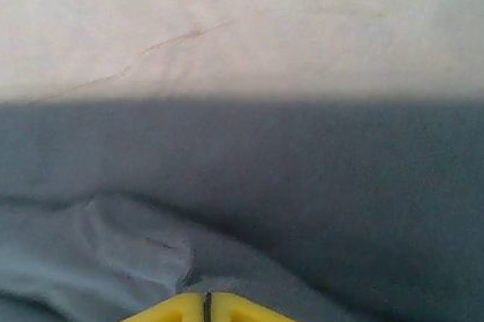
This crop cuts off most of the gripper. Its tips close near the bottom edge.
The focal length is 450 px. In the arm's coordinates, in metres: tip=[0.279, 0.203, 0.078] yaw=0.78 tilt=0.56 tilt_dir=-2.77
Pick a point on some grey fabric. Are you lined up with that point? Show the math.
Grey fabric: pixel (356, 183)
Where the gripper would land: (311, 208)
Offset right in the picture ~ 0.015 m
Offset up in the picture ~ 0.011 m
Picture right, in the arm's axes = (cos(yaw), sin(yaw)) = (cos(0.78), sin(0.78)) = (0.711, 0.703)
Picture up, in the arm's axes = (-sin(yaw), cos(yaw)) = (-0.703, 0.711)
Move = offset right * picture right + offset up * picture up = 0.015 * (0.711, 0.703) + 0.011 * (-0.703, 0.711) = (0.003, 0.018) m
New position = tip + move = (0.279, 0.203) + (0.003, 0.018) = (0.282, 0.221) m
Length of the move = sqrt(0.003**2 + 0.018**2) = 0.018 m
Lined up (within 0.02 m)? 0.018 < 0.02, so yes
